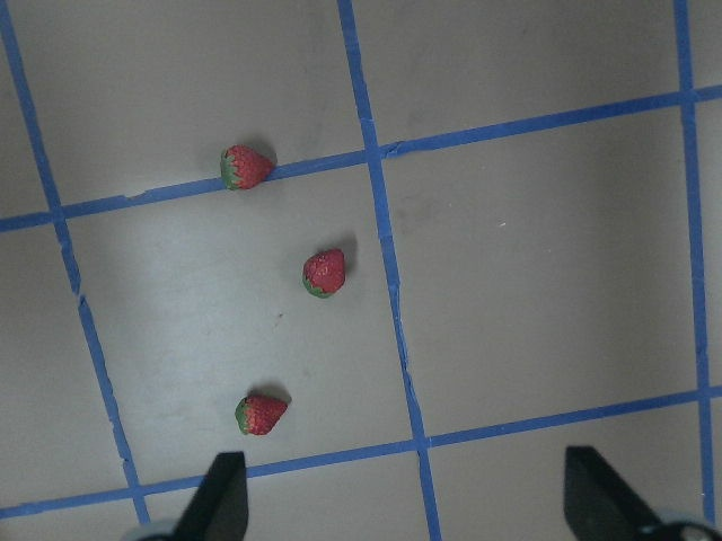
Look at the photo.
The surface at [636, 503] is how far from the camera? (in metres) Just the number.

0.114

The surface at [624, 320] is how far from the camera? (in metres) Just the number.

0.420

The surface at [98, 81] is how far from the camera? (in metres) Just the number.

0.379

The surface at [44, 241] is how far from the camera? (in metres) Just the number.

0.400

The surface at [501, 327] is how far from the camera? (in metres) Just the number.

0.420

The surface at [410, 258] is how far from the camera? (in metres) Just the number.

0.409

